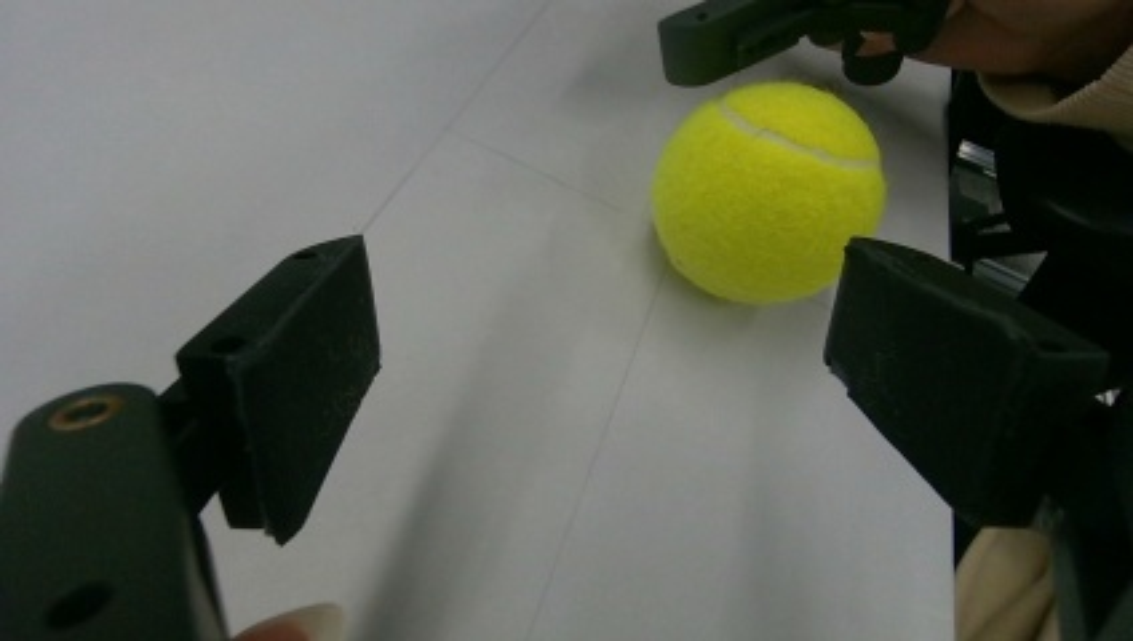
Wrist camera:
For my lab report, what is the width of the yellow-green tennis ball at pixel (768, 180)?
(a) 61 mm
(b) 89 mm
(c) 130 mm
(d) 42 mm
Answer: a
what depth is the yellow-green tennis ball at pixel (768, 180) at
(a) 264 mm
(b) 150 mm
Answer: b
